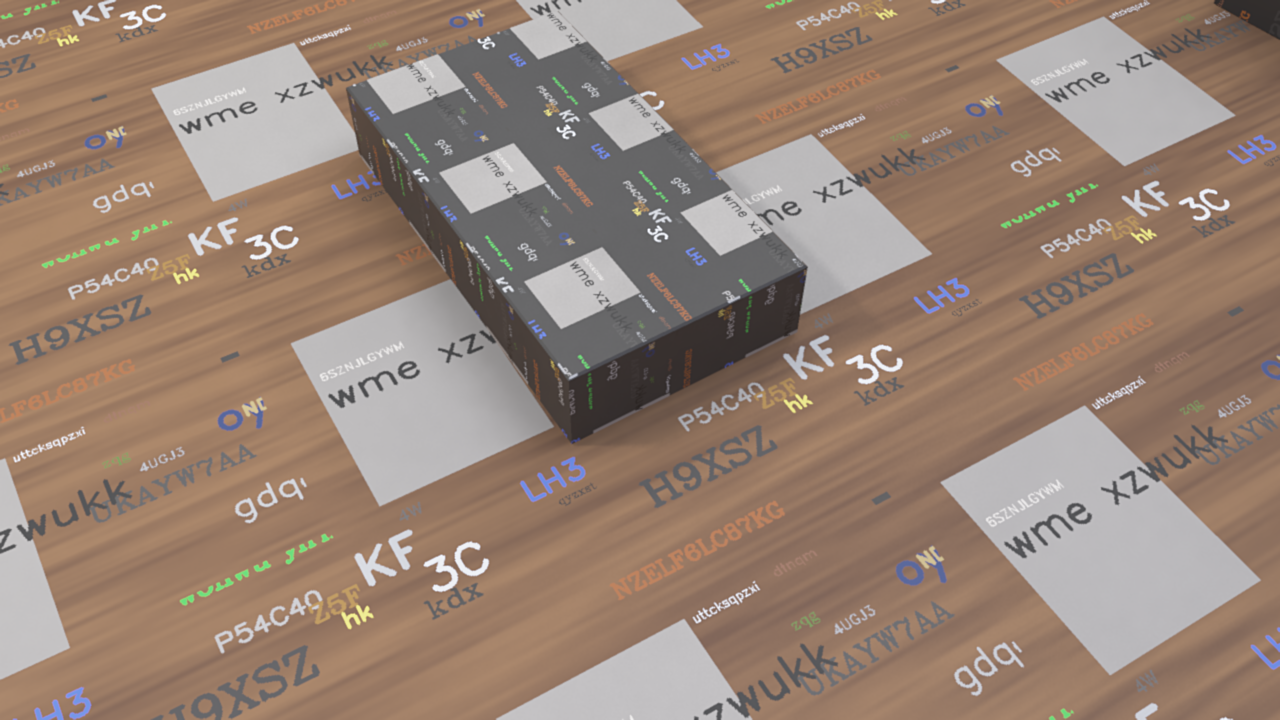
Question: Quick one: the surface at 396,64 or the box @ 575,221, which is farther out from the camera?
[1] the surface at 396,64
[2] the box @ 575,221
Answer: 1

Question: Please compute the straight-line distance between the box @ 575,221 and the surface at 892,691.
[1] 19.0 centimetres
[2] 10.5 centimetres
Answer: 1

Question: Give the depth of the surface at 507,112 relative to the camera.
[1] 96.1 centimetres
[2] 366.7 centimetres
[3] 49.2 centimetres
[4] 187.7 centimetres
Answer: 3

